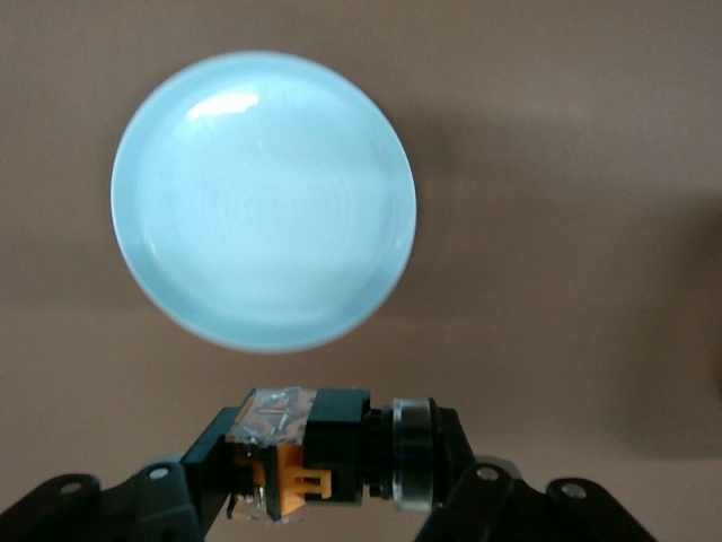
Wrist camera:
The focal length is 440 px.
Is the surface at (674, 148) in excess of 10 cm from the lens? yes
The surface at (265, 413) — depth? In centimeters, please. 14.1 cm
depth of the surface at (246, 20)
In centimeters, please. 24.9 cm
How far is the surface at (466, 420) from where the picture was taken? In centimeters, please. 37.0 cm
